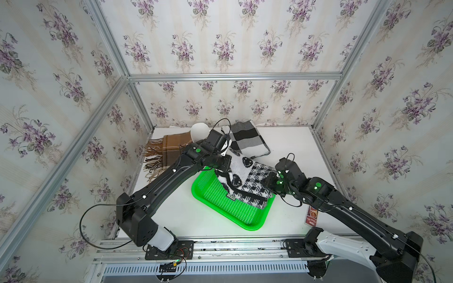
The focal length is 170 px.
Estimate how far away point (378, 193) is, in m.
0.78
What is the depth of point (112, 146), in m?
0.88
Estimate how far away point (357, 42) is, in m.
0.85
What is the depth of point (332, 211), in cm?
47.9
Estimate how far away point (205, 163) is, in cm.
53.9
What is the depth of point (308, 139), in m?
1.19
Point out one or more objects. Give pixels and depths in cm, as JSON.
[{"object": "aluminium enclosure frame bars", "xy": [131, 78], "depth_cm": 95.5}]
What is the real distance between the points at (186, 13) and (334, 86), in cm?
88.6
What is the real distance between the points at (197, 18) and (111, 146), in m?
0.75
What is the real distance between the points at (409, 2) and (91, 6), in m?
1.24
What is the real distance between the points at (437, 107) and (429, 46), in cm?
21.1
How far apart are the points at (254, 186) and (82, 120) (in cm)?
75.3
